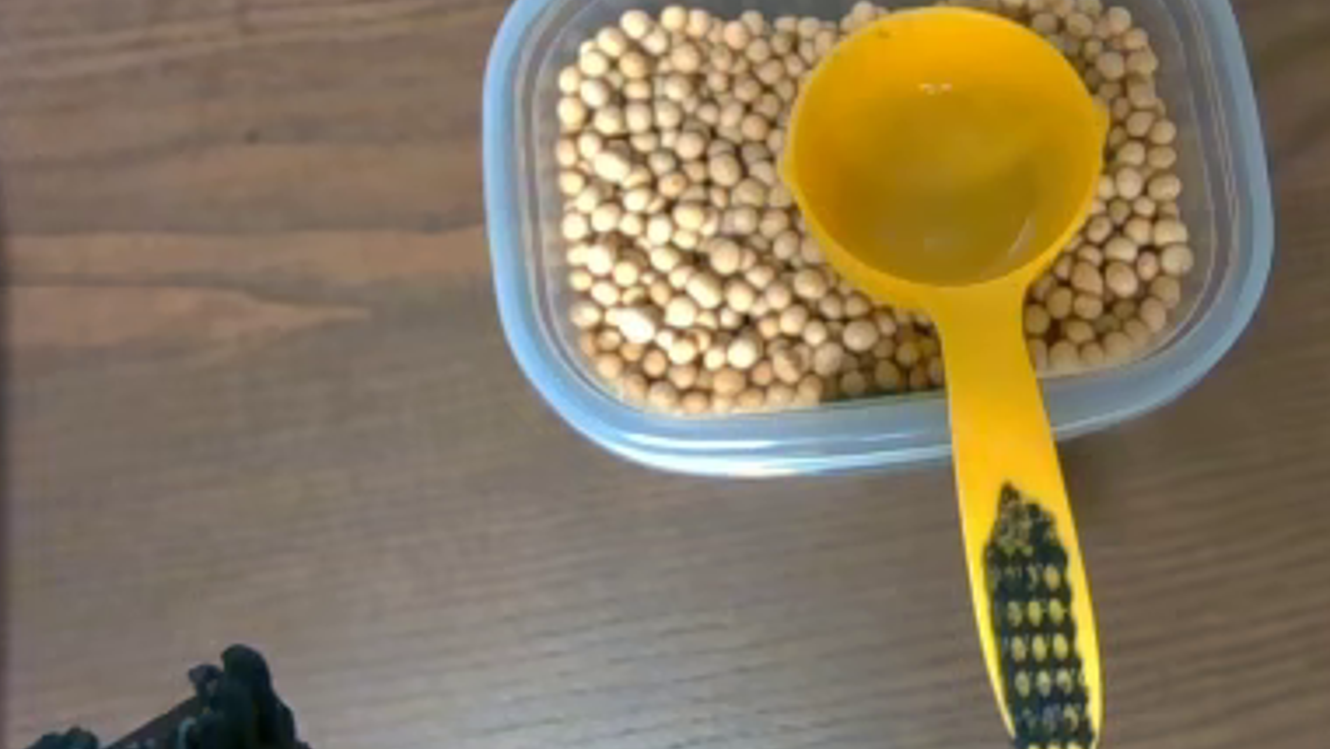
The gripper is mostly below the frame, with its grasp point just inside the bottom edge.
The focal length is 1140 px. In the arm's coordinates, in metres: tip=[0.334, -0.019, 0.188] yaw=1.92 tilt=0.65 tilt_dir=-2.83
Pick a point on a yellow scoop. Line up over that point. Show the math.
Yellow scoop: at (943, 148)
Spot straight below the gripper: (810, 635)
Error right in the image ≈ 0.028 m
Error up in the image ≈ 0.107 m
Image right, in the arm's axes = (cos(yaw), sin(yaw)) = (cos(1.92), sin(1.92)) = (-0.342, 0.940)
Image up, in the arm's axes = (-sin(yaw), cos(yaw)) = (-0.940, -0.342)
Move = error right · image right + error up · image up = 0.028 · (-0.342, 0.940) + 0.107 · (-0.940, -0.342) = (-0.110, -0.010) m
Goal = tip + move = (0.334, -0.019) + (-0.110, -0.010) = (0.224, -0.029) m
Distance to move = √((-0.110)² + (-0.010)²) = 0.110 m
Lined up before the move (within 0.02 m)? 0.110 ≥ 0.02, so no
